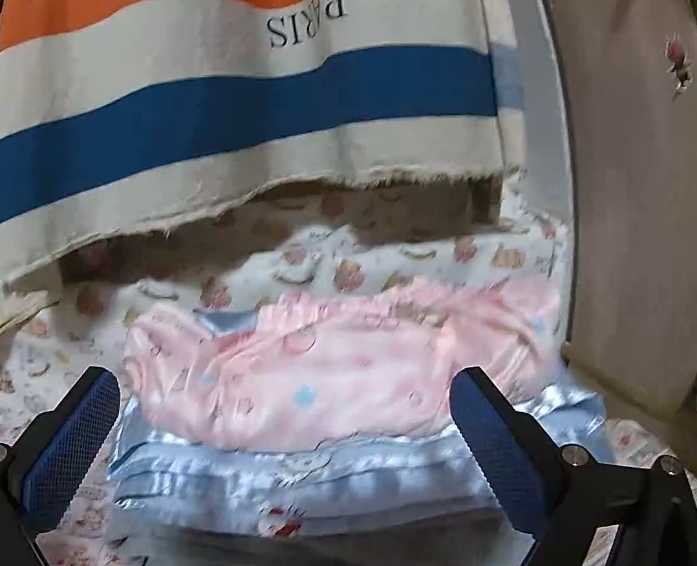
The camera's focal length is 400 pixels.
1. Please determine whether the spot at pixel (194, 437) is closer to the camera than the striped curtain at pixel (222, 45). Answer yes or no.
Yes.
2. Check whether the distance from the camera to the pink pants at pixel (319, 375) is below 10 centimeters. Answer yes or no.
No.
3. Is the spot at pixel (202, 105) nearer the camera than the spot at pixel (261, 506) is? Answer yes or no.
No.
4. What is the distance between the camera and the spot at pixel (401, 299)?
23.7 centimeters.
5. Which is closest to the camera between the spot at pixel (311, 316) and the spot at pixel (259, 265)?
The spot at pixel (311, 316).
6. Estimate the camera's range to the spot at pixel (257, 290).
36.2 centimeters.
